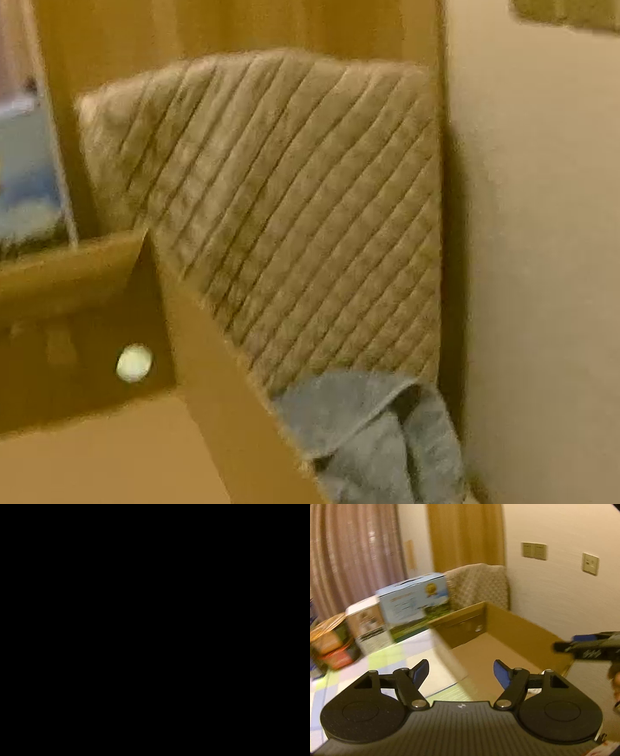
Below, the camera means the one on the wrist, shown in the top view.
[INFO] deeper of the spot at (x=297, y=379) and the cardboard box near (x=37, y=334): the spot at (x=297, y=379)
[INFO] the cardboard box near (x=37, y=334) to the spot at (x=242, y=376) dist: 20.9 cm
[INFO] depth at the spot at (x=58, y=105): 64.5 cm
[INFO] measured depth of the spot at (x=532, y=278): 76.3 cm
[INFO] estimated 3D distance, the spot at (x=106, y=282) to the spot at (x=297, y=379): 40.9 cm
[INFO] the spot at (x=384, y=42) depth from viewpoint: 78.5 cm
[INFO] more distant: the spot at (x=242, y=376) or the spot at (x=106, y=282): the spot at (x=106, y=282)
